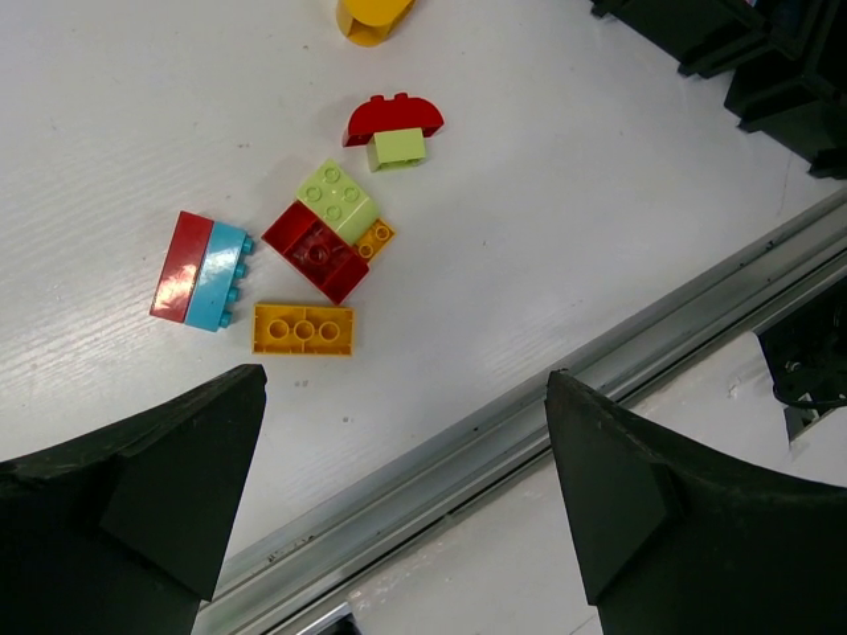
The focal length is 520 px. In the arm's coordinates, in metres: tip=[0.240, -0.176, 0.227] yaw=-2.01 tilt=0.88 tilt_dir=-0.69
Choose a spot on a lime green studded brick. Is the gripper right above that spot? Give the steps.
Lime green studded brick: pixel (327, 192)
Spot straight below the gripper: (329, 336)
Gap right in the picture: about -0.003 m
Gap up in the picture: about 0.088 m
Picture right, in the arm's axes = (cos(yaw), sin(yaw)) = (cos(-2.01), sin(-2.01)) = (-0.425, -0.905)
Picture up, in the arm's axes = (-sin(yaw), cos(yaw)) = (0.905, -0.425)
Move = gap right * picture right + gap up * picture up = -0.003 * (-0.425, -0.905) + 0.088 * (0.905, -0.425) = (0.081, -0.035) m
New position = tip + move = (0.240, -0.176) + (0.081, -0.035) = (0.321, -0.211) m
Length of the move = sqrt(0.081^2 + (-0.035)^2) = 0.088 m
Lined up (within 0.02 m)? 0.088 >= 0.02, so no
